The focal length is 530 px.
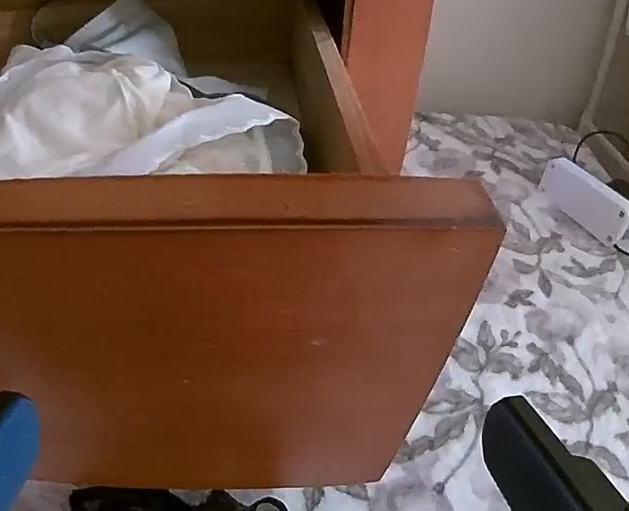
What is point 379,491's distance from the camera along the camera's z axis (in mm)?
327

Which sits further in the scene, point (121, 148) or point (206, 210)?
point (121, 148)

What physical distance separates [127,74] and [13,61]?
0.309ft

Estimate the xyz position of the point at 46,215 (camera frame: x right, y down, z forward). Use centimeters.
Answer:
(-5.7, -0.8, 10.3)

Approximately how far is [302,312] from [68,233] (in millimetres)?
57

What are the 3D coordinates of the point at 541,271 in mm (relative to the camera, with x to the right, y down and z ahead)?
(226, 17, 493)

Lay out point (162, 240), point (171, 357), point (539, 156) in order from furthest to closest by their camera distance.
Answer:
point (539, 156) → point (171, 357) → point (162, 240)

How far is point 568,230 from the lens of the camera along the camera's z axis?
1.785 feet

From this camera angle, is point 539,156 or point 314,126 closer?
point 314,126

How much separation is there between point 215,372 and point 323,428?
0.05m

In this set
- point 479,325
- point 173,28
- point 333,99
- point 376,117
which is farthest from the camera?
point 479,325

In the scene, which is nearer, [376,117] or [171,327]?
[171,327]

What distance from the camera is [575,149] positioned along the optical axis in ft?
2.23

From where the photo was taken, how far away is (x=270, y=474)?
0.637 ft

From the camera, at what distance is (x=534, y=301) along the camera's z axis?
18.24 inches

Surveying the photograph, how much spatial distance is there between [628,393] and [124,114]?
43.9 cm

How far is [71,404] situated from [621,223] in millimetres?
553

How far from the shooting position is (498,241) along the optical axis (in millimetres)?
118

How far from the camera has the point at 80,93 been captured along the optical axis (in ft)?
0.67

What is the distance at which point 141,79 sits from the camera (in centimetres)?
21.2

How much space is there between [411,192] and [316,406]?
0.249 feet

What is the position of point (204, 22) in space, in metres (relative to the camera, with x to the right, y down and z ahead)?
(-0.077, -0.169, 0.355)

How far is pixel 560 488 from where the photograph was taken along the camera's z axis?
79 millimetres
